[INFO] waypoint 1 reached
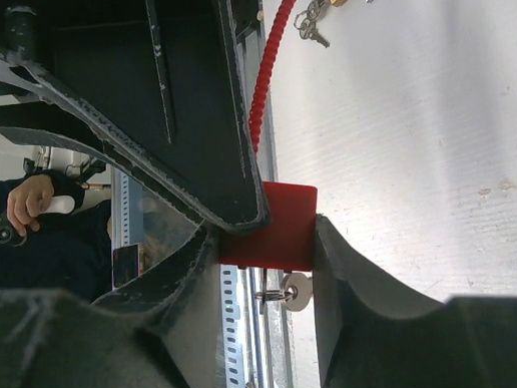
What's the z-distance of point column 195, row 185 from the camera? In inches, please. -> 4.7 in
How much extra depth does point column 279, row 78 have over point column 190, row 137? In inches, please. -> 10.2 in
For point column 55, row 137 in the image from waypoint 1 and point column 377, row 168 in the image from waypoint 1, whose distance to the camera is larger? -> point column 377, row 168 in the image from waypoint 1
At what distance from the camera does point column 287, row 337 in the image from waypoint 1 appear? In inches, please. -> 14.6 in
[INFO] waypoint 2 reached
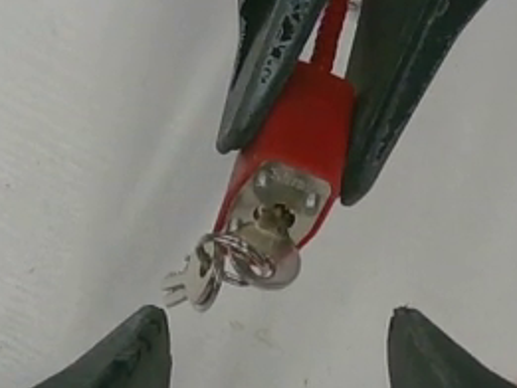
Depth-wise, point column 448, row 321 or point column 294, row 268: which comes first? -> point column 294, row 268
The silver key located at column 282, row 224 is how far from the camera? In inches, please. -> 5.9 in
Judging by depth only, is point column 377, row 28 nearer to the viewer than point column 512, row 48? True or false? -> true
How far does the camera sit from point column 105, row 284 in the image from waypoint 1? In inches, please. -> 42.8 in
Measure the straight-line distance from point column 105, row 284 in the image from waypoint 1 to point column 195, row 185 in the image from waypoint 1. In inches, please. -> 42.3 in
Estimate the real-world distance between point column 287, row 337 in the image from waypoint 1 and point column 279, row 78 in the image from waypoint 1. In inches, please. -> 9.8 in
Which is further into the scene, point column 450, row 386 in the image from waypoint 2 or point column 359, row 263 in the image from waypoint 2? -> point column 359, row 263 in the image from waypoint 2
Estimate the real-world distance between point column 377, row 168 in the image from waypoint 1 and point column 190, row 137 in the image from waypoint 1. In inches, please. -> 7.8 in
